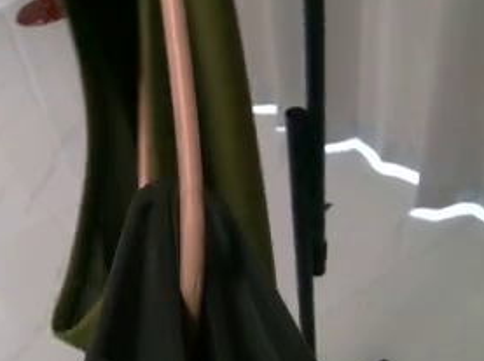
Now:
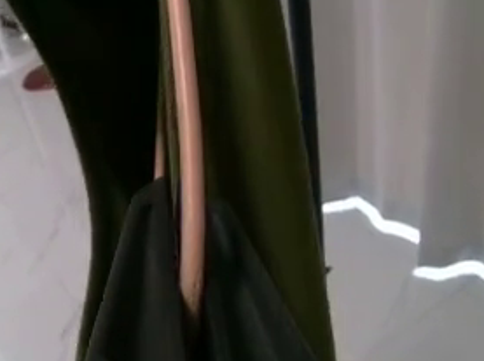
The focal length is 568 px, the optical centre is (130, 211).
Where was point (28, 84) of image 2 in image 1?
[22, 19]
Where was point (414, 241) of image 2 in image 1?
[413, 183]
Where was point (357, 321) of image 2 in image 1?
[351, 261]
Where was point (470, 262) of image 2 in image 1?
[468, 204]
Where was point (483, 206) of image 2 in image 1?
[483, 148]
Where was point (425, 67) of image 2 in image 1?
[435, 1]
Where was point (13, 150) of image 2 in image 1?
[7, 87]
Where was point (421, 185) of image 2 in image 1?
[423, 126]
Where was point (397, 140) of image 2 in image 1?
[401, 79]
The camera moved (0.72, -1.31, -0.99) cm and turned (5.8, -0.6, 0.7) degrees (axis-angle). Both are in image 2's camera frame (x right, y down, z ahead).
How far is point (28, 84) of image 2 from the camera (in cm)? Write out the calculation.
Same point in image 1: (22, 19)
Lens distortion: small
Corrected for the turn = (22, 19) rotated by (-5.8, 0.6, -0.7) degrees = (29, 83)
Parallax in x = 29 − 28 = 1 px, too small to triangulate
Estimated depth ≈ 324.1 cm
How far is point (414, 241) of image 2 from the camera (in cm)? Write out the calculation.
Same point in image 1: (413, 183)
Lens distortion: small
Corrected for the turn = (413, 183) rotated by (-5.8, 0.6, -0.7) degrees = (420, 237)
Parallax in x = 420 − 414 = 6 px, too small to triangulate
Estimated depth ≈ 152.7 cm
